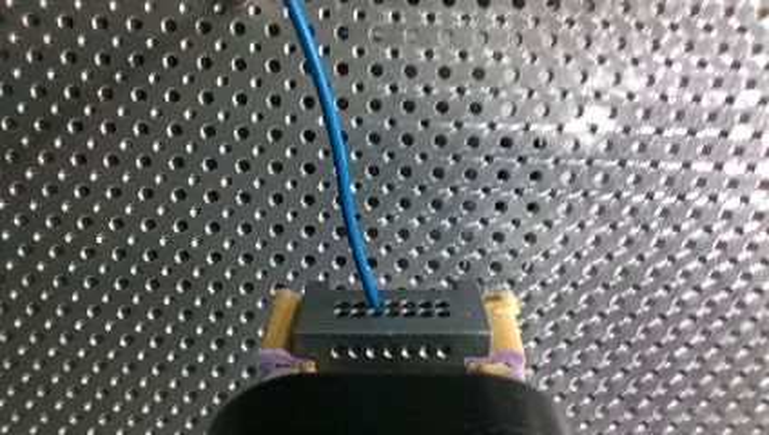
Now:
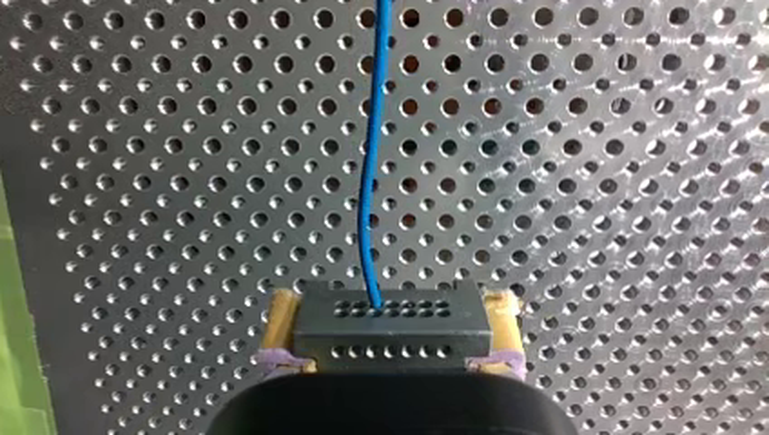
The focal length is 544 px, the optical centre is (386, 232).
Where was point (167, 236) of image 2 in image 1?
[86, 407]
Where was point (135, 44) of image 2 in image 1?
[72, 268]
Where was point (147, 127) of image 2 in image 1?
[77, 326]
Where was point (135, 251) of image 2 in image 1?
[59, 418]
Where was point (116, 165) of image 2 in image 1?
[50, 353]
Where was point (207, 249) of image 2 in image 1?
[117, 418]
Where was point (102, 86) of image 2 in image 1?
[44, 295]
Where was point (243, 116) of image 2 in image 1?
[152, 321]
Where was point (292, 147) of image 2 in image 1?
[190, 342]
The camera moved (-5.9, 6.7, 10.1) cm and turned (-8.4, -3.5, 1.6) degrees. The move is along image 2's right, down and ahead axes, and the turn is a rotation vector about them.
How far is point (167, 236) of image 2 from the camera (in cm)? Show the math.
Match in image 1: (86, 407)
Lens distortion: small
Without the rotation = (86, 407) rotated by (8.4, 3.5, -1.6) degrees = (141, 326)
Shift in y = 326 − 236 = 90 px
Pixels from centre = 326 − 232 = 94 px
Depth = (focal length × move down − pixels from centre × move ahead) ÷ shift = (544 × 6.7 − 94 × 10.1) ÷ 90 = (3644.8 − 949.4) ÷ 90 = 2695.4 ÷ 90 = 29.9 cm
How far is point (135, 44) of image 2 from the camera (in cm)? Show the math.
Match in image 1: (72, 268)
Lens distortion: small
Without the rotation = (72, 268) rotated by (8.4, 3.5, -1.6) degrees = (115, 196)
Shift in y = 196 − 44 = 152 px
Pixels from centre = 196 − 232 = -36 px
Depth = (focal length × move down − pixels from centre × move ahead) ÷ shift = (544 × 6.7 − (-36) × 10.1) ÷ 152 = (3644.8 − (-363.6)) ÷ 152 = 4008.4 ÷ 152 = 26.4 cm
